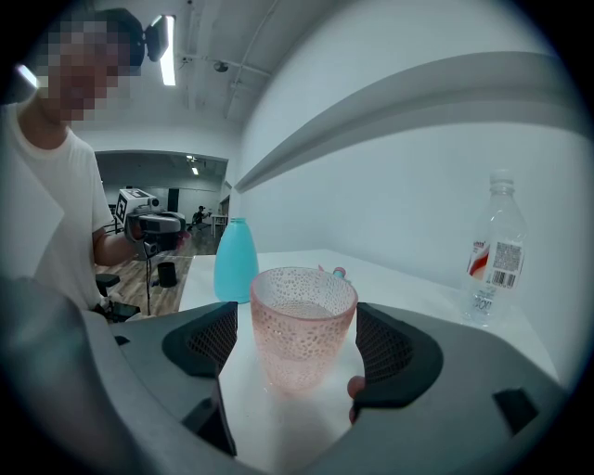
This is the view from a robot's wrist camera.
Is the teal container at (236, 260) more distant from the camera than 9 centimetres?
Yes
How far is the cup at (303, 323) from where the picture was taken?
Estimated at 6.4 centimetres.
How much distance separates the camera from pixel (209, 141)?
260.5 centimetres.
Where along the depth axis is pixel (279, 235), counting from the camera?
Looks like 134.2 centimetres.
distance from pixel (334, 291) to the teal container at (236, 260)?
Straight line: 15.6 centimetres.
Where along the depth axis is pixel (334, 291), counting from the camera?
11.0 centimetres.
